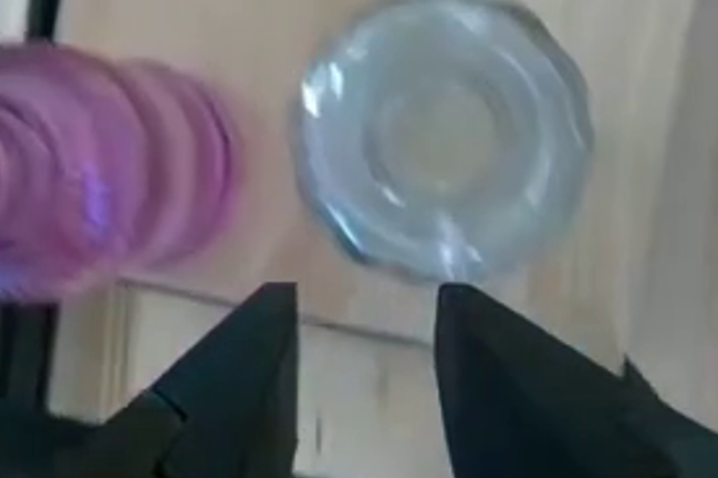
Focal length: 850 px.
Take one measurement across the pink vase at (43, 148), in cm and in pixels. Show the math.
Actual size: about 5.7 cm
Opposite edges: (43, 43), (43, 301)
Size in pixels = 301 - 43 = 258 px
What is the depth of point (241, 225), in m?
0.27
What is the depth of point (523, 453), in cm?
7.7
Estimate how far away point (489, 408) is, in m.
0.08
